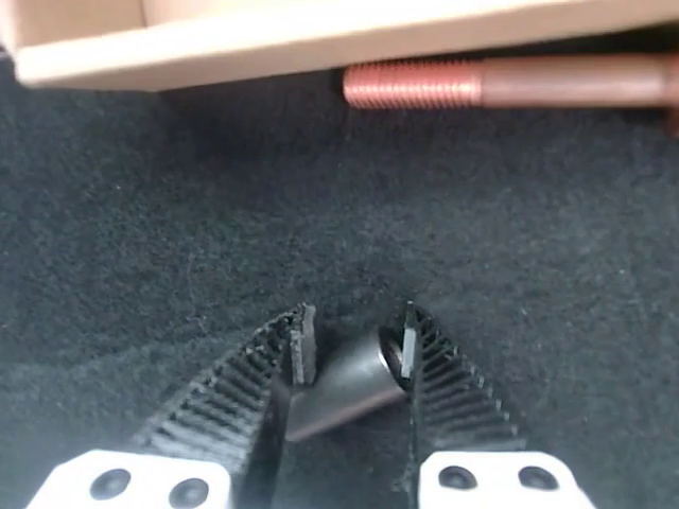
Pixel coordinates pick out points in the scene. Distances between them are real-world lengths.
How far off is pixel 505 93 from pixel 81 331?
5.78 inches

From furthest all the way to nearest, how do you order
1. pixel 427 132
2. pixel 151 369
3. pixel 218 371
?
pixel 151 369, pixel 427 132, pixel 218 371

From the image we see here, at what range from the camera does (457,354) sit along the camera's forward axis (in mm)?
107

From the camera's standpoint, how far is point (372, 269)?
0.137 m

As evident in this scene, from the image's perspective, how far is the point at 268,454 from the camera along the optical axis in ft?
0.318

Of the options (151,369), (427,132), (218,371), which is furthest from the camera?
(151,369)

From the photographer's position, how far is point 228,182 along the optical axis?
0.455 ft

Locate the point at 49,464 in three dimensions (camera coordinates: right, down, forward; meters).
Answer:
(-0.106, 0.081, 0.179)

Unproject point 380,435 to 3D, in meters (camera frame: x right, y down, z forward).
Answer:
(0.014, 0.056, 0.144)

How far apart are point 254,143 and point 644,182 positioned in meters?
0.100

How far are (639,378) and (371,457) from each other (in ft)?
0.253

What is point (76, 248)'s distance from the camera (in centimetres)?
15.4

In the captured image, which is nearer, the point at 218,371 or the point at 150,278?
the point at 218,371

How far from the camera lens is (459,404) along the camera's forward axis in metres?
0.094

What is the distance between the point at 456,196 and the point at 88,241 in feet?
0.372

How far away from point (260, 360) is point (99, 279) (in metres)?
0.075

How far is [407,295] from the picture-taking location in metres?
0.137

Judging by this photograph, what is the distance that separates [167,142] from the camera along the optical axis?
5.53 inches

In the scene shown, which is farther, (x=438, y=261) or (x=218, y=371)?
(x=438, y=261)

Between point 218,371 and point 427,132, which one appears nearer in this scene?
point 218,371

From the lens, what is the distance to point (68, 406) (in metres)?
0.169

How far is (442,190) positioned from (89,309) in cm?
11.7

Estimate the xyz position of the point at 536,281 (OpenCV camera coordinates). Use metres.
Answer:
(0.053, 0.009, 0.127)
